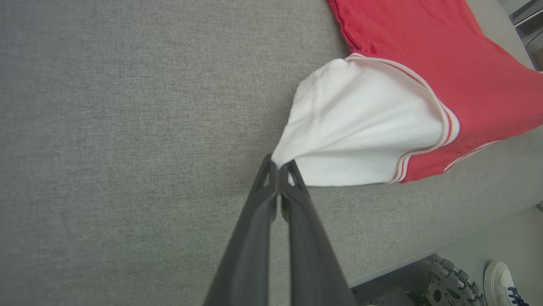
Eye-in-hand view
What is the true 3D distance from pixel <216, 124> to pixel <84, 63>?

9.7 cm.

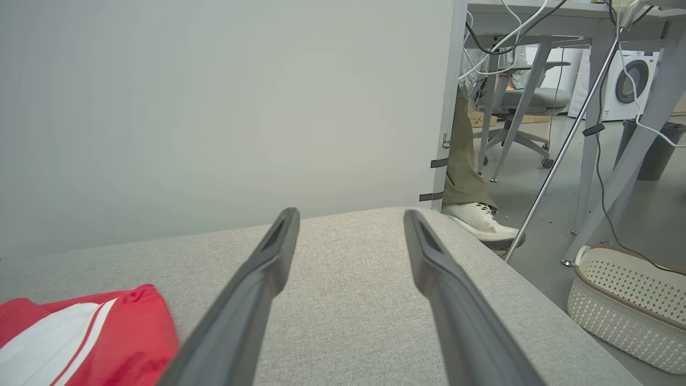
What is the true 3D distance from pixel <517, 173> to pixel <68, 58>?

220.1 cm.

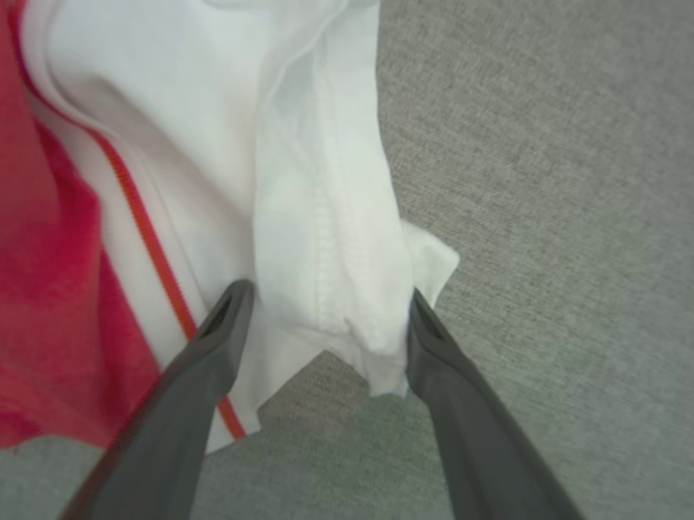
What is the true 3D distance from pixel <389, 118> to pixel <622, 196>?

7.6 cm.

